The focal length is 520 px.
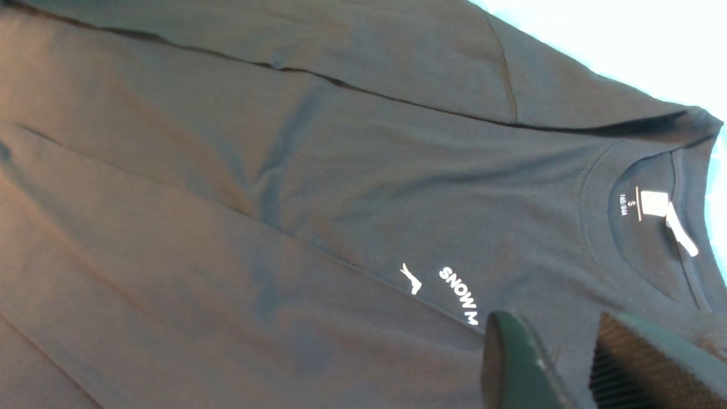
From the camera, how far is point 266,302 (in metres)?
0.375

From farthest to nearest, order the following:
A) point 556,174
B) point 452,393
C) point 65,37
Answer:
point 65,37 > point 556,174 > point 452,393

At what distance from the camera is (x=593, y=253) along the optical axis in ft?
1.272

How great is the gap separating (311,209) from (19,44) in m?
0.340

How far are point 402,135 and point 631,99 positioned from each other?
18.9cm

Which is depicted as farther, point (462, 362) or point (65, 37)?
point (65, 37)

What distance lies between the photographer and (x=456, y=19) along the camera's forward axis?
1.621 ft

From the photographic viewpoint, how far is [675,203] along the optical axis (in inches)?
15.79

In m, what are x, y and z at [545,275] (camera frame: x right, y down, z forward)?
(0.133, 0.052, 0.381)

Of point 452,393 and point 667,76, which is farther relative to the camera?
point 667,76

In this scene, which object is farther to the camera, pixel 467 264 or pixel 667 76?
pixel 667 76

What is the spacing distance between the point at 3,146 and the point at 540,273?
452mm

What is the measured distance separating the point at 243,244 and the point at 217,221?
0.096 feet

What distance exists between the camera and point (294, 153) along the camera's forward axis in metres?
0.435

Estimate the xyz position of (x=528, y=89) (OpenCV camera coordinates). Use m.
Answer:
(0.142, -0.099, 0.454)

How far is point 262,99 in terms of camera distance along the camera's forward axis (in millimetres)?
458

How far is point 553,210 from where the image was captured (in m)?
0.404

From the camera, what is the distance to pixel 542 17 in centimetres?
50.5

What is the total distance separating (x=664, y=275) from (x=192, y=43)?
17.20 inches

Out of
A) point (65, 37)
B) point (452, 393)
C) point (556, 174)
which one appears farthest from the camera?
point (65, 37)

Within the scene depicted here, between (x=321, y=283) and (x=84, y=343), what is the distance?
17.1 cm

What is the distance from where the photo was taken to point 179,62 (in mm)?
484

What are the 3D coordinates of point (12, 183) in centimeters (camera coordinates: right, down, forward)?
(-28.3, -1.7, 42.9)
